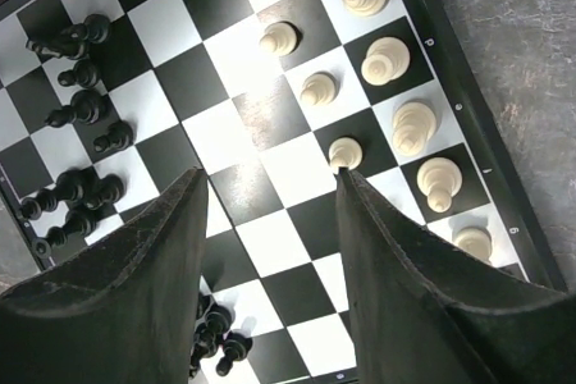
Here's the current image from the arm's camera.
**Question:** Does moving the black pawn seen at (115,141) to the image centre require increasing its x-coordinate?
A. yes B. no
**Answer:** A

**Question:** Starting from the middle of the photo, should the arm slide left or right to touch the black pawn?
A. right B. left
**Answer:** B

